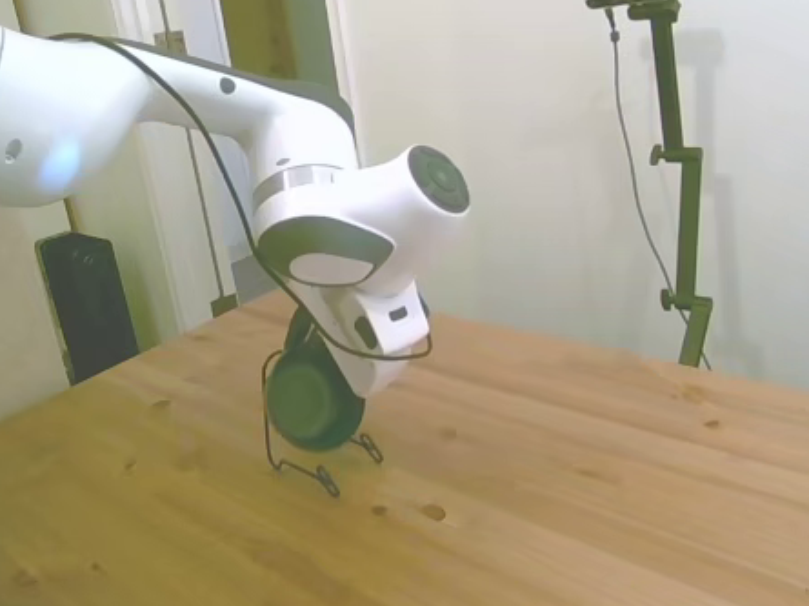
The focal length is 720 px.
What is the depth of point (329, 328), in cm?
73.6
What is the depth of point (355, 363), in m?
0.717
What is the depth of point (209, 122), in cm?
59.8
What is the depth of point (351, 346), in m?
0.716
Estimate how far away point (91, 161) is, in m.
0.454
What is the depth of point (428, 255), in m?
0.621
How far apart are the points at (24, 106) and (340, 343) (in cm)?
40.2
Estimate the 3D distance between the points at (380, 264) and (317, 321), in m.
0.180
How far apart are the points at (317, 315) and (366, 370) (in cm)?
8.3
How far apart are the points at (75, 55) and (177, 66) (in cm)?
9.6
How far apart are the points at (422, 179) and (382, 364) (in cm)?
20.6
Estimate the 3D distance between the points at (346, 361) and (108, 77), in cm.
37.9
